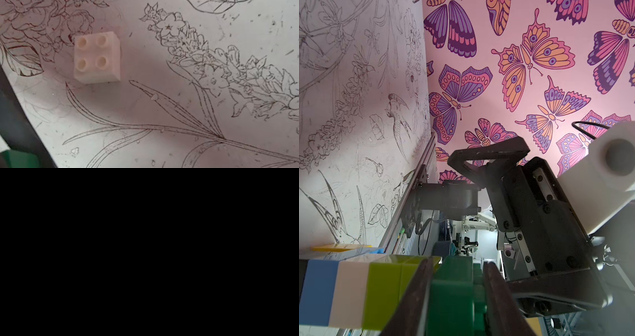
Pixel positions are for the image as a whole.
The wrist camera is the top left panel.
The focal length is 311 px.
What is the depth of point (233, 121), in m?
0.22
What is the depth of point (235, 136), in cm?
22.0
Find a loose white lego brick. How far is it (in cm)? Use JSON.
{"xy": [97, 56], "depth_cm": 23.6}
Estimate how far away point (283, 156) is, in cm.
21.0
